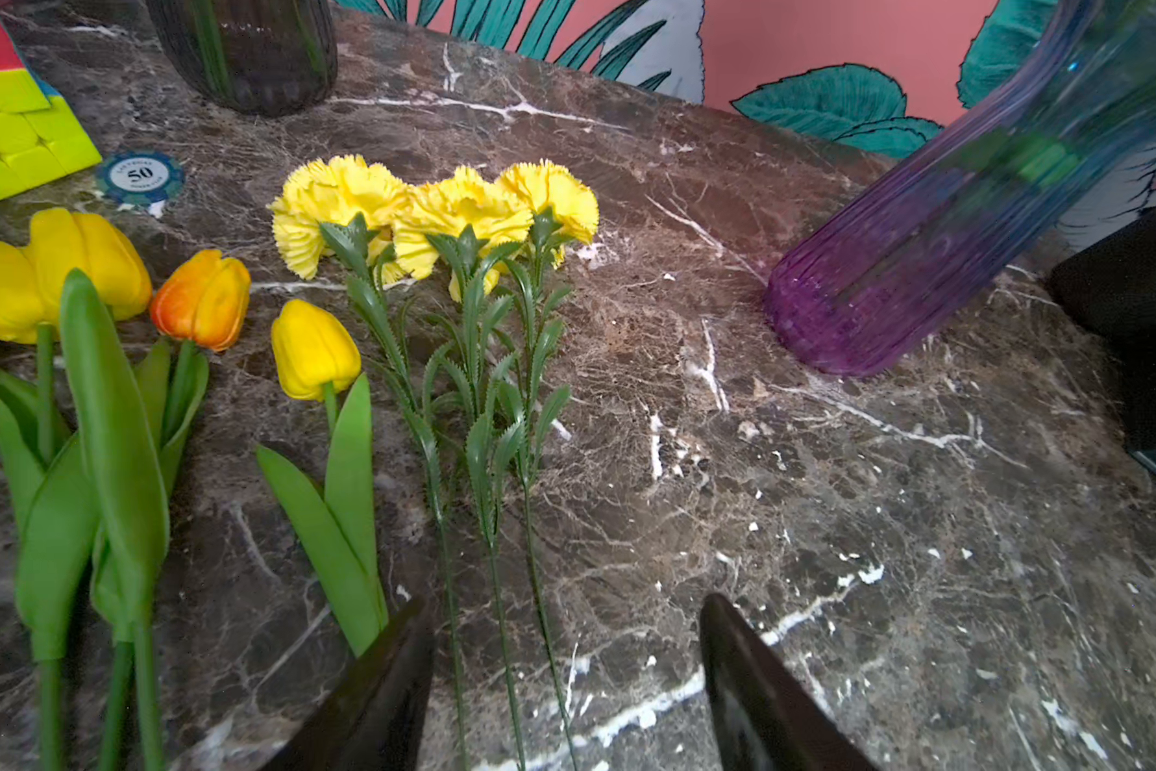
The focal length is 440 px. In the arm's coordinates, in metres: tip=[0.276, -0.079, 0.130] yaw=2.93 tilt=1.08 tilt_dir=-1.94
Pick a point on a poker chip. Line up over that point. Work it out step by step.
Poker chip: pixel (139, 176)
Where the gripper would land: (485, 648)
Error right in the image: about -0.219 m
Error up in the image: about 0.214 m
Image right, in the arm's axes = (cos(yaw), sin(yaw)) = (cos(2.93), sin(2.93)) = (-0.978, 0.210)
Image up, in the arm's axes = (-sin(yaw), cos(yaw)) = (-0.210, -0.978)
Move = error right * image right + error up * image up = -0.219 * (-0.978, 0.210) + 0.214 * (-0.210, -0.978) = (0.169, -0.255) m
New position = tip + move = (0.276, -0.079) + (0.169, -0.255) = (0.445, -0.334) m
Length of the move = sqrt(0.169^2 + (-0.255)^2) = 0.306 m
Already lined up (within 0.02 m)? 0.306 >= 0.02, so no
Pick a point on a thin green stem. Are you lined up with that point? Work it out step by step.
Thin green stem: pixel (48, 666)
Where the gripper would land: (485, 648)
Error right in the image: about -0.145 m
Error up in the image: about -0.008 m
Image right, in the arm's axes = (cos(yaw), sin(yaw)) = (cos(2.93), sin(2.93)) = (-0.978, 0.210)
Image up, in the arm's axes = (-sin(yaw), cos(yaw)) = (-0.210, -0.978)
Move = error right * image right + error up * image up = -0.145 * (-0.978, 0.210) + (-0.008) * (-0.210, -0.978) = (0.143, -0.023) m
New position = tip + move = (0.276, -0.079) + (0.143, -0.023) = (0.419, -0.102) m
Length of the move = sqrt(0.143^2 + (-0.023)^2) = 0.145 m
Lined up (within 0.02 m)? 0.145 >= 0.02, so no
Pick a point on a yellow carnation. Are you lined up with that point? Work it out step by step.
Yellow carnation: pixel (459, 204)
Where the gripper would land: (485, 648)
Error right in the image: about -0.040 m
Error up in the image: about 0.183 m
Image right, in the arm's axes = (cos(yaw), sin(yaw)) = (cos(2.93), sin(2.93)) = (-0.978, 0.210)
Image up, in the arm's axes = (-sin(yaw), cos(yaw)) = (-0.210, -0.978)
Move = error right * image right + error up * image up = -0.040 * (-0.978, 0.210) + 0.183 * (-0.210, -0.978) = (0.001, -0.187) m
New position = tip + move = (0.276, -0.079) + (0.001, -0.187) = (0.277, -0.266) m
Length of the move = sqrt(0.001^2 + (-0.187)^2) = 0.187 m
Lined up (within 0.02 m)? 0.187 >= 0.02, so no
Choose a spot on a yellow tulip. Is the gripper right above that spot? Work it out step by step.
Yellow tulip: pixel (311, 341)
Where the gripper would land: (485, 648)
Error right in the image: about -0.094 m
Error up in the image: about 0.109 m
Image right, in the arm's axes = (cos(yaw), sin(yaw)) = (cos(2.93), sin(2.93)) = (-0.978, 0.210)
Image up, in the arm's axes = (-sin(yaw), cos(yaw)) = (-0.210, -0.978)
Move = error right * image right + error up * image up = -0.094 * (-0.978, 0.210) + 0.109 * (-0.210, -0.978) = (0.069, -0.126) m
New position = tip + move = (0.276, -0.079) + (0.069, -0.126) = (0.345, -0.205) m
Length of the move = sqrt(0.069^2 + (-0.126)^2) = 0.144 m
Lined up (within 0.02 m)? 0.144 >= 0.02, so no
